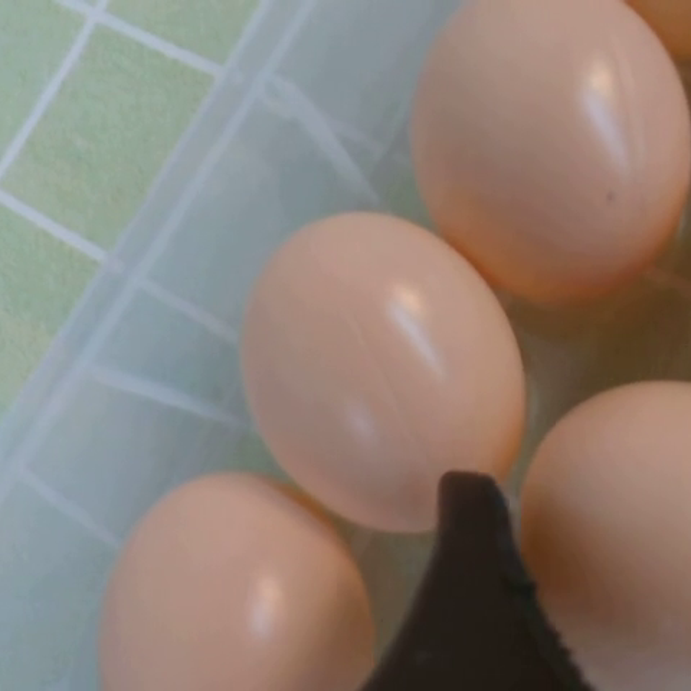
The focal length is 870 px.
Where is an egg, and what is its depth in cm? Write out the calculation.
Location: (383, 367)
Opposite edges: (288, 240), (450, 468)
Size in the image = √((450 − 288)² + (468 − 240)²) = 280 px
Real size ≈ 4.0 cm
Distance = focal length × real size / size in the image = 870 × 4.0 / 280 = 12.4 cm
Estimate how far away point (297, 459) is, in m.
0.125
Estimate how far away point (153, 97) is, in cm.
19.2
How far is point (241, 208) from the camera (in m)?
0.180
